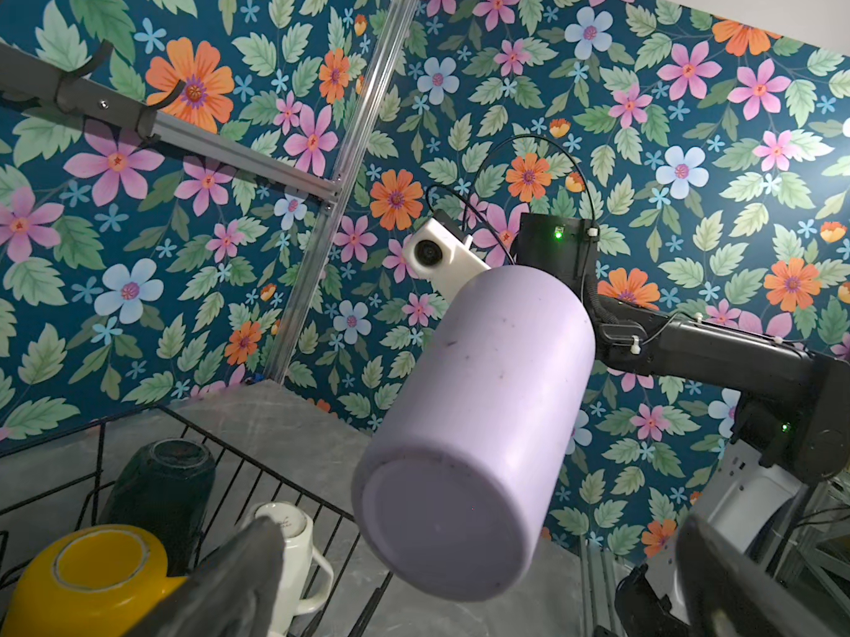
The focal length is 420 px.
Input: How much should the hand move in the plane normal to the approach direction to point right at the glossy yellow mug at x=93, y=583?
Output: 26.4 cm left and 19.8 cm down
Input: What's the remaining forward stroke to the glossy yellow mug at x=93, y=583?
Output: 10.7 cm
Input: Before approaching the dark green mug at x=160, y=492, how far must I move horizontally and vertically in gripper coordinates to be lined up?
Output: 28.2 cm left and 21.4 cm down
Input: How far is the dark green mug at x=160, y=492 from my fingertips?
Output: 40.1 cm
